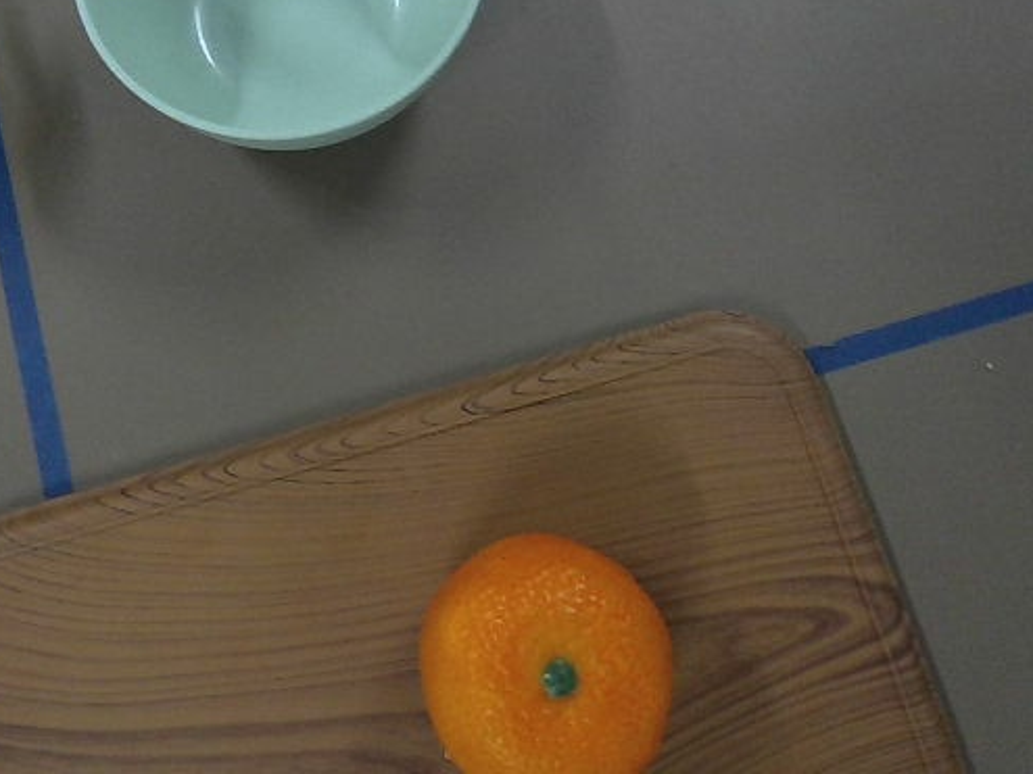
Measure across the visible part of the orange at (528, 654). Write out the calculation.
Actual span ≈ 6.3 cm
Edges: (420, 654), (670, 654)
Span in pixels = 670 − 420 = 250 px
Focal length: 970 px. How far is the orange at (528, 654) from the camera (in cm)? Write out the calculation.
Distance from the camera = focal length × actual span ÷ span in pixels = 970 × 6.3 ÷ 250 = 24.4 cm
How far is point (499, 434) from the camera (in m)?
0.294
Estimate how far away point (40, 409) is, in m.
0.308
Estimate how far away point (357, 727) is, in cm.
27.7
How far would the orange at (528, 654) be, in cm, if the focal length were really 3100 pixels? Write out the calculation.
Distance from the camera = focal length × actual span ÷ span in pixels = 3100 × 6.3 ÷ 250 = 78.1 cm
